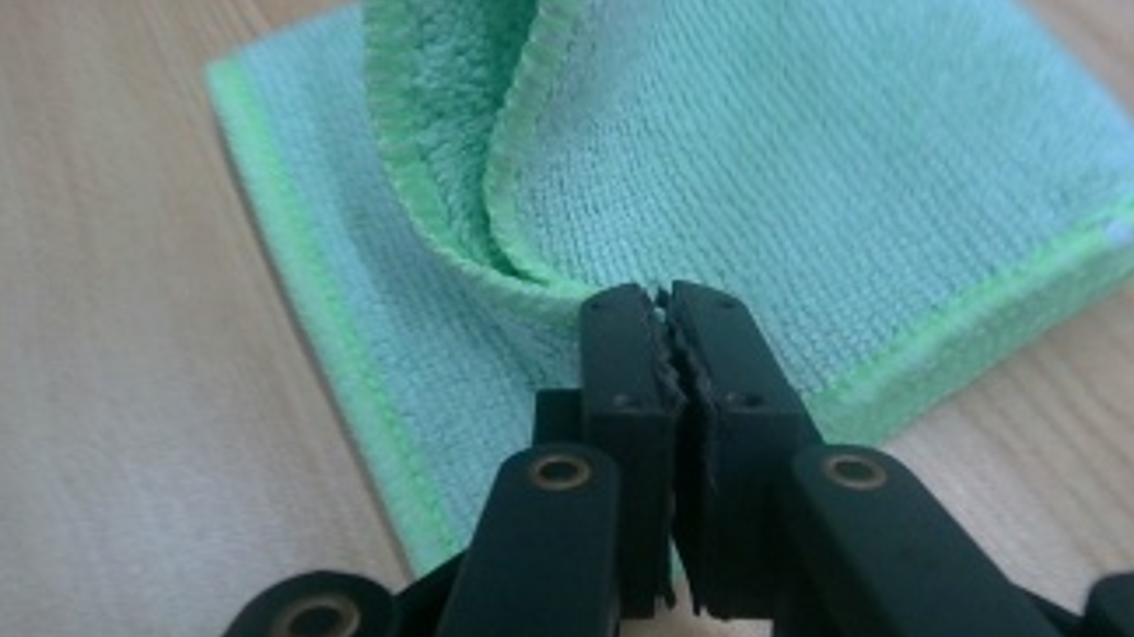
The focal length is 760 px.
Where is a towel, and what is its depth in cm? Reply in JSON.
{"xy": [712, 85], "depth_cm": 13.9}
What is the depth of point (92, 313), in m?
0.140
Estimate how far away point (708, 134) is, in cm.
13.5
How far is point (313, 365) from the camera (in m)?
0.133
